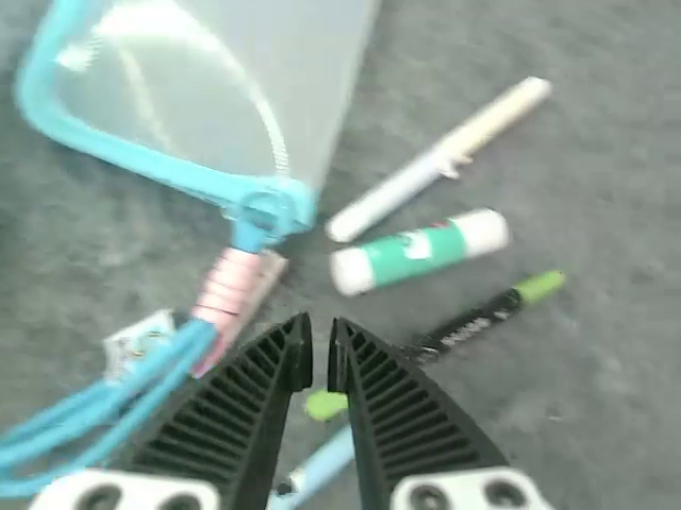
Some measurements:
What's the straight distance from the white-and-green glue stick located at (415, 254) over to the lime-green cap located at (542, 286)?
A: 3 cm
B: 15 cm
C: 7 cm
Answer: C
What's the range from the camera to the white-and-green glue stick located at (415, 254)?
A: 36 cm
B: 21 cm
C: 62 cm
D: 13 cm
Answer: B
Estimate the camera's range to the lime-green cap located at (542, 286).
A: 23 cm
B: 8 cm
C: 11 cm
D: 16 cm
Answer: A
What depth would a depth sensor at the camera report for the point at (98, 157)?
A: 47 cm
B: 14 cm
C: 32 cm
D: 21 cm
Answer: D
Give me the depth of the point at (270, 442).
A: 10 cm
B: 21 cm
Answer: A
